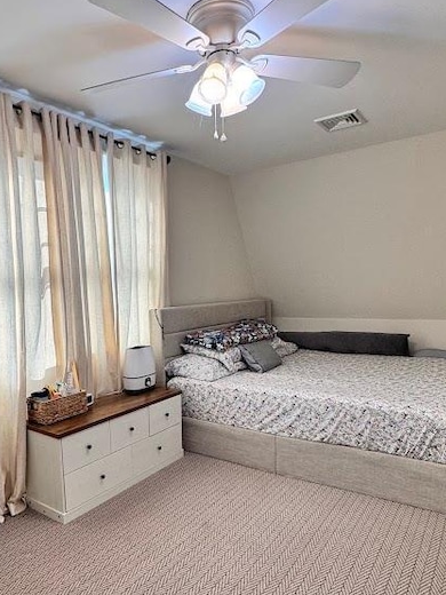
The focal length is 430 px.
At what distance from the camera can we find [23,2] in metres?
1.82

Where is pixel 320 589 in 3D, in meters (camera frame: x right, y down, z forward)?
(0.43, 1.30, 1.81)

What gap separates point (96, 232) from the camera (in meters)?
3.09

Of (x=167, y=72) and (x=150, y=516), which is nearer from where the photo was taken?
(x=167, y=72)

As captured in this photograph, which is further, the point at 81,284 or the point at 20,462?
the point at 81,284

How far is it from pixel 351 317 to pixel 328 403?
2209mm

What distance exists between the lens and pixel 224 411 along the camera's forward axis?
10.5 ft

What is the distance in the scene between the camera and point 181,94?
9.04 feet

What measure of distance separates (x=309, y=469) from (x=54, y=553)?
1.69m

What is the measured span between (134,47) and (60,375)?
6.30 ft

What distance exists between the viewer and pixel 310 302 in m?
5.03

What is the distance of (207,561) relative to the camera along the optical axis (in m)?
1.97

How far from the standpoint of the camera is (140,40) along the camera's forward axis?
7.10 ft

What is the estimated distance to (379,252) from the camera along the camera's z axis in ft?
14.4

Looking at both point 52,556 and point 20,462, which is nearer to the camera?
point 52,556

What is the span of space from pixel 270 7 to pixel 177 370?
8.11ft

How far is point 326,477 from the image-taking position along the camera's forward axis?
282 centimetres

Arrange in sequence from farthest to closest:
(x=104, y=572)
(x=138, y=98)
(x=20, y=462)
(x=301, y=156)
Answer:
(x=301, y=156)
(x=138, y=98)
(x=20, y=462)
(x=104, y=572)

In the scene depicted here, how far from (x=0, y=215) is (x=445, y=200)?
11.4 ft

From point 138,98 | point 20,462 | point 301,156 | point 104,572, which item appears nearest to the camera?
point 104,572

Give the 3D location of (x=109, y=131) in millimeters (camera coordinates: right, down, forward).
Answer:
(-853, -1189, 3260)

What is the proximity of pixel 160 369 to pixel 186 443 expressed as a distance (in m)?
0.64

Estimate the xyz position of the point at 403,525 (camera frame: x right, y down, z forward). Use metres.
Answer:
(0.99, 1.28, 2.37)
